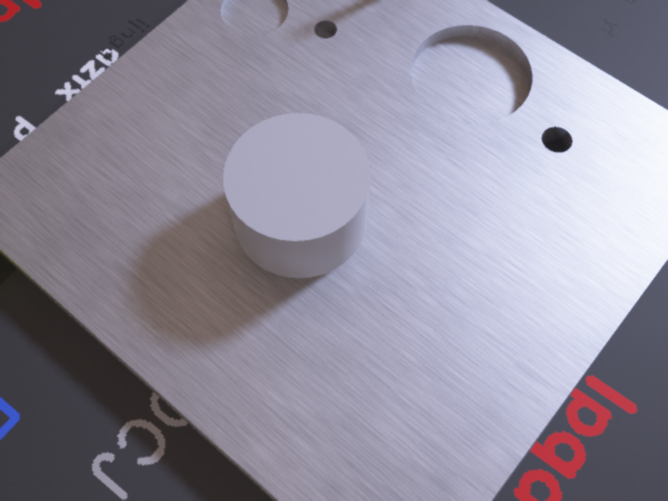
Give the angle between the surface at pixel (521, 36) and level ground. 0 degrees.
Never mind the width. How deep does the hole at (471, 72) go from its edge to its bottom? 0.007 m.
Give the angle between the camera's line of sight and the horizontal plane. 65 degrees.
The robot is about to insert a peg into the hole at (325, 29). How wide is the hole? 0.009 m.
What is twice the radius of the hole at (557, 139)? 0.011 m.
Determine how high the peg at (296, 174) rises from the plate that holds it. 0.029 m.
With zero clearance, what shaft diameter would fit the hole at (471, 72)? 0.047 m.
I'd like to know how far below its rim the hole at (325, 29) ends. 0.007 m.
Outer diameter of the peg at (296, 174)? 0.047 m.
